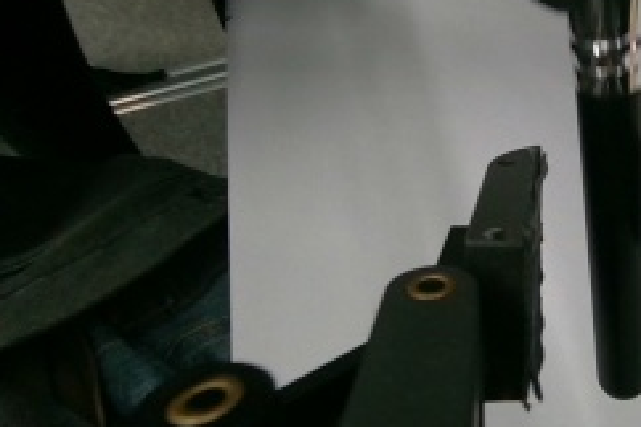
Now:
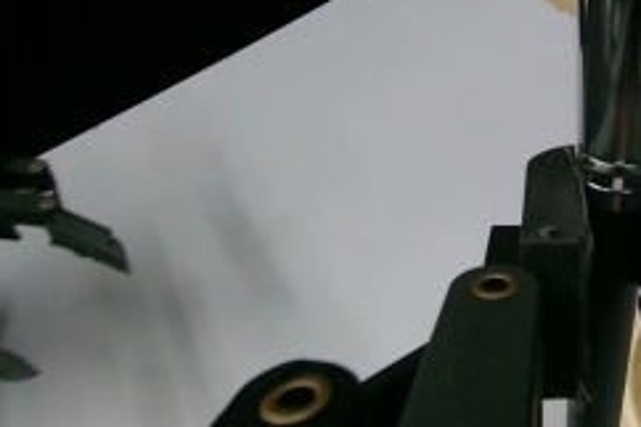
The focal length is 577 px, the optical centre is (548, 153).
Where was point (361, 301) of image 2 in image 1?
out of view
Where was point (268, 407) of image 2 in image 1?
on the gripper
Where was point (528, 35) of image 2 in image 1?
out of view
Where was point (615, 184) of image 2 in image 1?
moved
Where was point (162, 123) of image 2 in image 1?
out of view
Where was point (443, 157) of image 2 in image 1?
out of view
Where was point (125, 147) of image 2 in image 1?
out of view
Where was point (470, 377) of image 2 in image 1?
on the gripper
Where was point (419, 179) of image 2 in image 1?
out of view
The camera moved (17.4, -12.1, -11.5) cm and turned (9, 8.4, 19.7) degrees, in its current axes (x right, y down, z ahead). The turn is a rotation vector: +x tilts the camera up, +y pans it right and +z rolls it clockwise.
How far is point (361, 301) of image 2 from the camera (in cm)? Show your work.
Same point in image 1: out of view, so can't triangulate
Depth by eye ≈ 35.6 cm
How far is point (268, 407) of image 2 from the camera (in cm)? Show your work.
Same point in image 1: it moves with the camera, so can't triangulate
Depth by eye ≈ 5.6 cm
